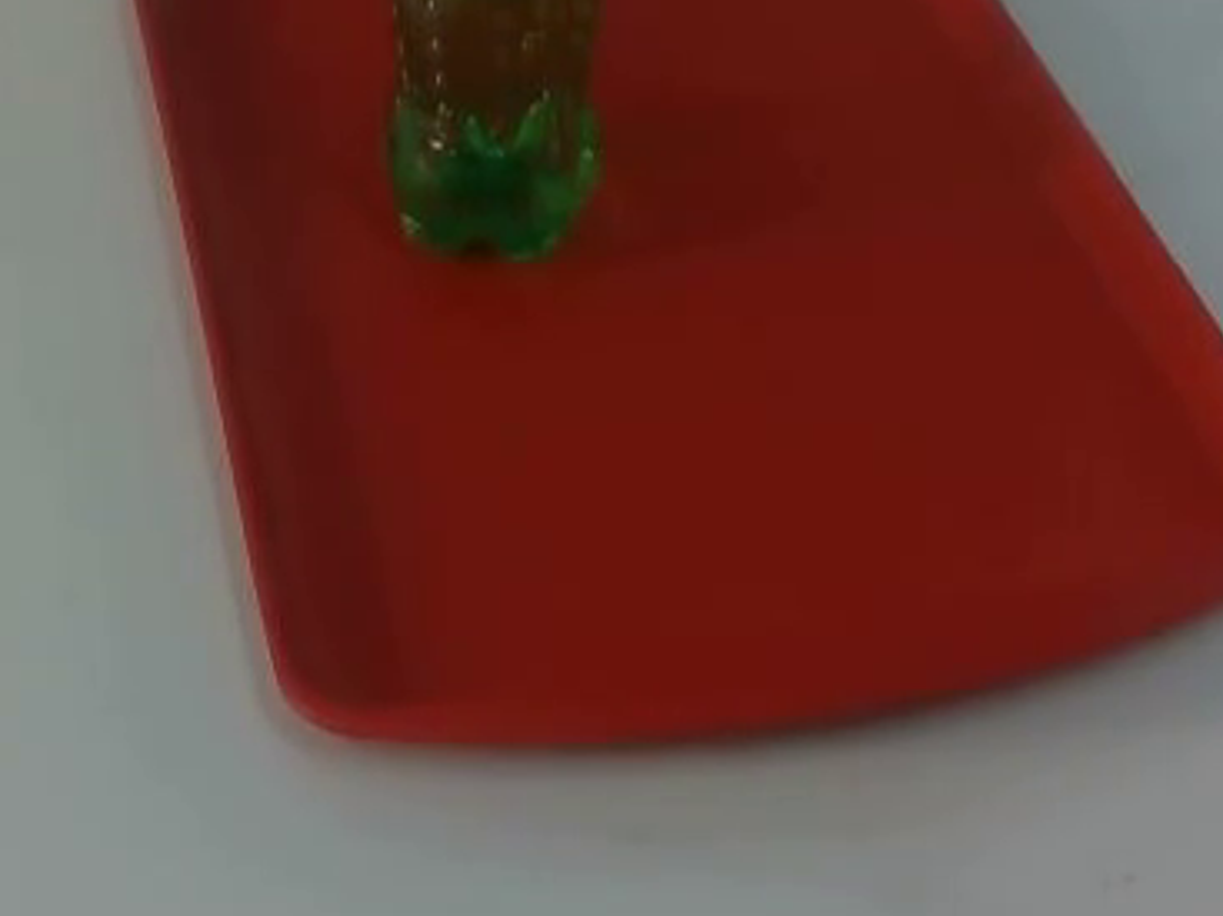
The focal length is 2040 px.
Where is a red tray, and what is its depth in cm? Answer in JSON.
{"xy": [861, 421], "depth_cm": 53.0}
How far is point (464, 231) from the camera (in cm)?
56.8
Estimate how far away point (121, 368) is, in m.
0.557
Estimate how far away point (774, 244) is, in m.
0.574
